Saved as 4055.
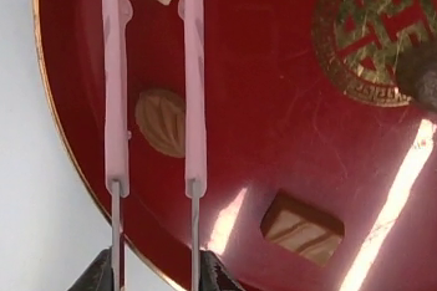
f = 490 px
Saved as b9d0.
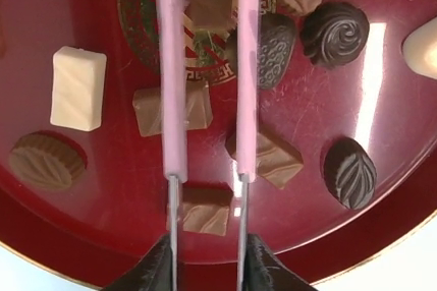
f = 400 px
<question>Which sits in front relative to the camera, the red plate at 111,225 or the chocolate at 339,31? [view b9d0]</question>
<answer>The chocolate, I think.</answer>
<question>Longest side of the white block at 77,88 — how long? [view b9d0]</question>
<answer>About 0.036m, I think.</answer>
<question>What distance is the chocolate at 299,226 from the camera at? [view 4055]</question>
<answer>Approximately 0.222m.</answer>
